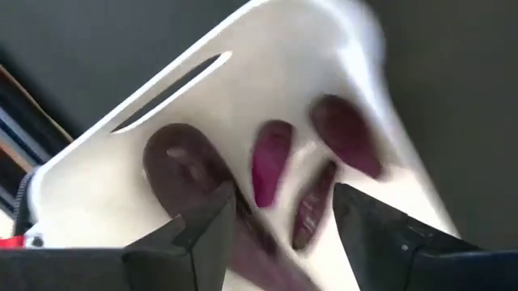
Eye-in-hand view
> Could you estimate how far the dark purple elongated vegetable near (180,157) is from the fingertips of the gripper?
67 mm in a straight line.
